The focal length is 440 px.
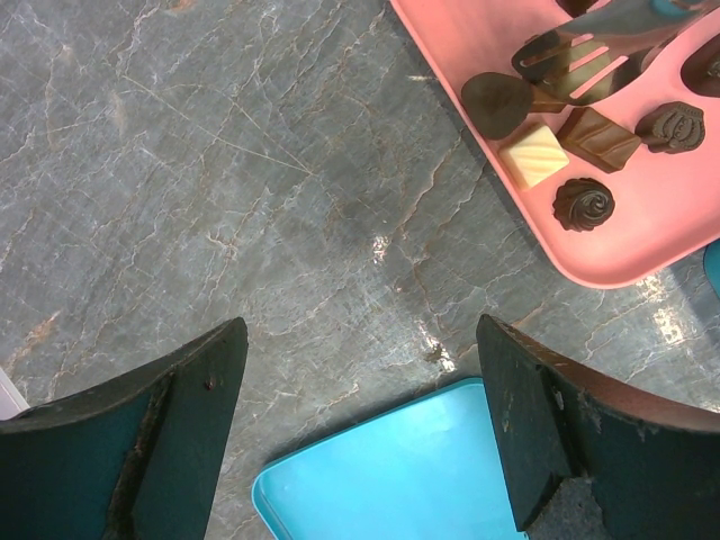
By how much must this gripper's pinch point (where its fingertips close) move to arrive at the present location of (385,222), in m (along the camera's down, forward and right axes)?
(-0.047, 0.107, 0.013)

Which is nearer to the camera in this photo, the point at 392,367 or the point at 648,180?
the point at 648,180

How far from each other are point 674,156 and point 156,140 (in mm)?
290

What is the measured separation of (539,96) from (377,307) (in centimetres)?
14.4

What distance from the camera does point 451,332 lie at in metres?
0.265

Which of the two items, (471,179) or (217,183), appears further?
(217,183)

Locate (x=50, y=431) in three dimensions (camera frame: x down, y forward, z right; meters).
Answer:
(0.021, 0.057, -0.042)

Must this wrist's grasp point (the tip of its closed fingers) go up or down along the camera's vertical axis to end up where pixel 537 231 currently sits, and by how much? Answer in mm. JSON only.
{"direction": "up", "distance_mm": 40}

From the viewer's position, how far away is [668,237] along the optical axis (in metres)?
0.234

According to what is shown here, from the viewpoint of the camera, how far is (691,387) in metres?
0.253

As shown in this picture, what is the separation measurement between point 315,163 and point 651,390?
0.237 metres

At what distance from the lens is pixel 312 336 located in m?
0.278

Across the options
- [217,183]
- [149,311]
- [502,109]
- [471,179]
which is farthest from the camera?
[149,311]

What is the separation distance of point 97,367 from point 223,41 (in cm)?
23.2

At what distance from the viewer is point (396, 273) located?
26.2 centimetres

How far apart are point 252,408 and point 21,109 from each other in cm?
23.9

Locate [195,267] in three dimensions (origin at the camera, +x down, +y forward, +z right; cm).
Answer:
(-0.3, 27.9, -10.9)

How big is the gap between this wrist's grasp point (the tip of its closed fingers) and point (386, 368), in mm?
134

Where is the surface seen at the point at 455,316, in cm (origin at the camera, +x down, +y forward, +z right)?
(2.7, 26.3, 5.3)

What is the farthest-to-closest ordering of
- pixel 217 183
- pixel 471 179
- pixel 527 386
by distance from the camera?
pixel 217 183
pixel 471 179
pixel 527 386

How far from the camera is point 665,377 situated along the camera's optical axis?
0.253 meters

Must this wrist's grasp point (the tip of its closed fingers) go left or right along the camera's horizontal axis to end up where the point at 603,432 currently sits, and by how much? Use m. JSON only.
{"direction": "right", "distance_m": 0.040}

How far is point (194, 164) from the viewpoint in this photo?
0.265 meters

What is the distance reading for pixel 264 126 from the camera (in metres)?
0.254

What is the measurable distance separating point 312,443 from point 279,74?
231 millimetres

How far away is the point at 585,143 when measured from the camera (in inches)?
8.57

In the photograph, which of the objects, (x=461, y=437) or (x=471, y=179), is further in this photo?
(x=461, y=437)
